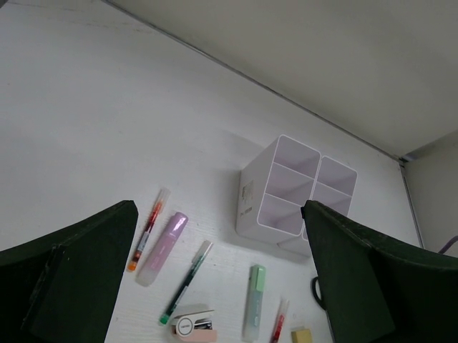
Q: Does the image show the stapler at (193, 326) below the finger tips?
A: Yes.
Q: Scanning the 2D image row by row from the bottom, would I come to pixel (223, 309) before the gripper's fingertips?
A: Yes.
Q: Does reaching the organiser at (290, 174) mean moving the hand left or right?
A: Right!
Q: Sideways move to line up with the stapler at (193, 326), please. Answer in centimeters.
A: Maybe 4.6 cm left.
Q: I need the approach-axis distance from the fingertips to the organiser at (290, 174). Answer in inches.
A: Roughly 9.2 in.
